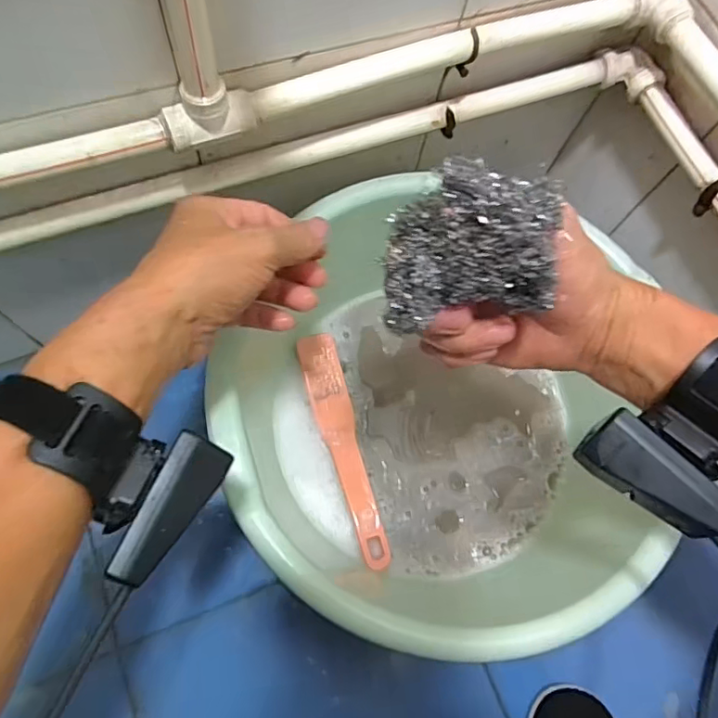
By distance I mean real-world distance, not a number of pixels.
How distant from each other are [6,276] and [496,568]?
0.498 m

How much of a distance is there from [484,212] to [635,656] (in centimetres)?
47.4

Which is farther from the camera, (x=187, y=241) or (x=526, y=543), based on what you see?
(x=526, y=543)

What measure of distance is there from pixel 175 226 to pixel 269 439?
0.273 m

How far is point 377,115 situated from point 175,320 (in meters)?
0.289

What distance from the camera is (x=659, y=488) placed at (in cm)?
25.6

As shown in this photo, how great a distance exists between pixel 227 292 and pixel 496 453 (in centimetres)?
36.7

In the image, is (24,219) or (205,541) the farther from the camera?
(205,541)

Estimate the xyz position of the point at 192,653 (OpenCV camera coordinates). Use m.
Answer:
(-0.149, 0.264, 0.491)

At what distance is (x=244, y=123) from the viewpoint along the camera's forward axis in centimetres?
35.7

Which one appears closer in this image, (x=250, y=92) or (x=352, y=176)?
(x=250, y=92)

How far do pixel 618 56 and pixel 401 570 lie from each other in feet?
1.590

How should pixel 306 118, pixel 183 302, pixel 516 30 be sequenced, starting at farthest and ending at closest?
pixel 306 118, pixel 516 30, pixel 183 302

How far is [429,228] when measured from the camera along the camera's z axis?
242 mm

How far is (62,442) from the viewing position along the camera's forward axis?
207 mm

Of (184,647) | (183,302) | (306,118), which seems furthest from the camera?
(184,647)

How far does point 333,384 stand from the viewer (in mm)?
538

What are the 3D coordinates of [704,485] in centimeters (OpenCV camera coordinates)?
(15.8, 5.8, 25.1)

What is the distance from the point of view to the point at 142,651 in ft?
1.583

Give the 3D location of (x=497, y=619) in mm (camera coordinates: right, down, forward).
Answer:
(126, 237, 498)

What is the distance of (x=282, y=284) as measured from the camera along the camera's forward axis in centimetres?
36.0

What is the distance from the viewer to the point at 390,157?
0.502 m

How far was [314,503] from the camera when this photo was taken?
51.2cm
